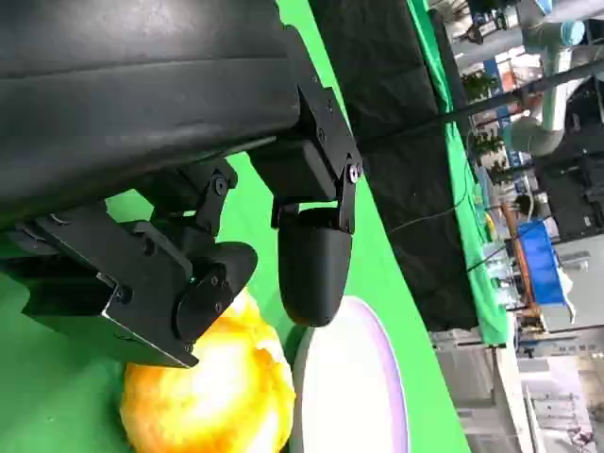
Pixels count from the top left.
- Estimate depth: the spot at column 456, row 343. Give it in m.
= 1.101
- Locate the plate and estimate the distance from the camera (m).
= column 354, row 387, 0.340 m
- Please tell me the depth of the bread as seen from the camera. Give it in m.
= 0.139
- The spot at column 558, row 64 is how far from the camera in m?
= 1.326
